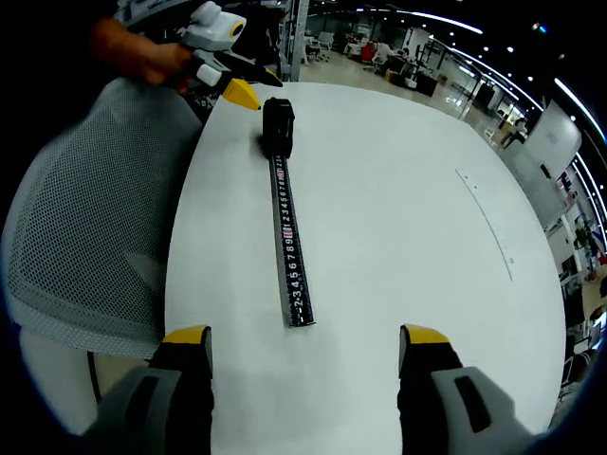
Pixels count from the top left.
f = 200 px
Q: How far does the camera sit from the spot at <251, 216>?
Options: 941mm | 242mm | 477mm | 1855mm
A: 242mm
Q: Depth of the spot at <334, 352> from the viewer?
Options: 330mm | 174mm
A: 174mm
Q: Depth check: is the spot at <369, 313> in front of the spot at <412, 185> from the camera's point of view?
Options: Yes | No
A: Yes
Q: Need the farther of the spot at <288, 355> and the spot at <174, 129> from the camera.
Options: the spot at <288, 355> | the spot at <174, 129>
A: the spot at <174, 129>
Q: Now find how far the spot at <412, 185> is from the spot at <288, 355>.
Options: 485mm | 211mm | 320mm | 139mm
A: 320mm
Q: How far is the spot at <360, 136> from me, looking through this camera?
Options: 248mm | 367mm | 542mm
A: 367mm
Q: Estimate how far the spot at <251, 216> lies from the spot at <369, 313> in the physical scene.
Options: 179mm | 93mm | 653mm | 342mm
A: 179mm
